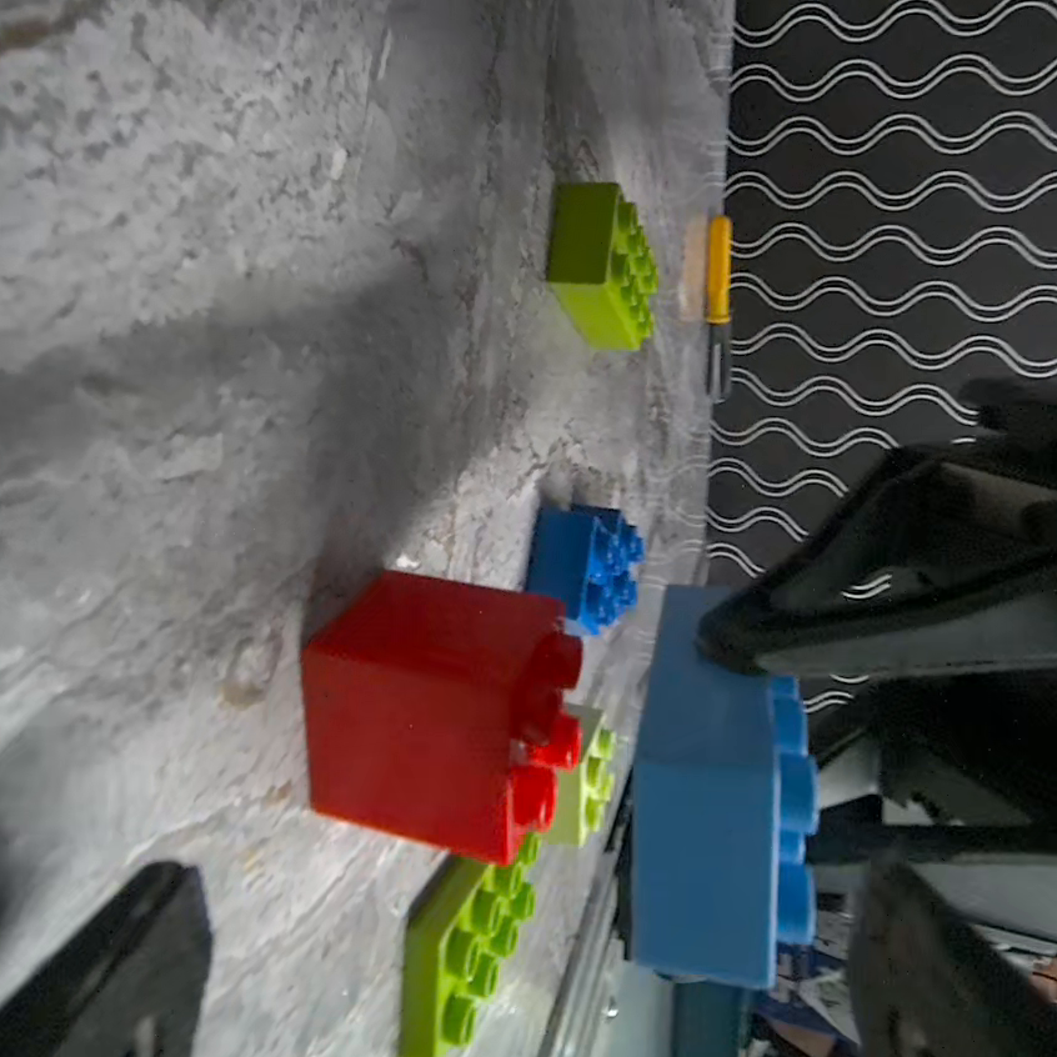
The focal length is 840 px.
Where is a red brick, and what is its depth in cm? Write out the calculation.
Position in the image: (424, 712)
Edges: (301, 670), (547, 738)
Apparent span = sqrt((547 - 301)^2 + (738 - 670)^2) = 255 px
Actual span ≈ 4.3 cm
Depth = focal length * actual span / apparent span = 840 * 4.3 / 255 = 14.2 cm
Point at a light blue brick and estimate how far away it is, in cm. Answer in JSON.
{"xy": [706, 806], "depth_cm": 12.8}
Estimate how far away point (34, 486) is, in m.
0.091
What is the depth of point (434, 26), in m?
0.173
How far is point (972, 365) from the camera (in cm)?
71.6
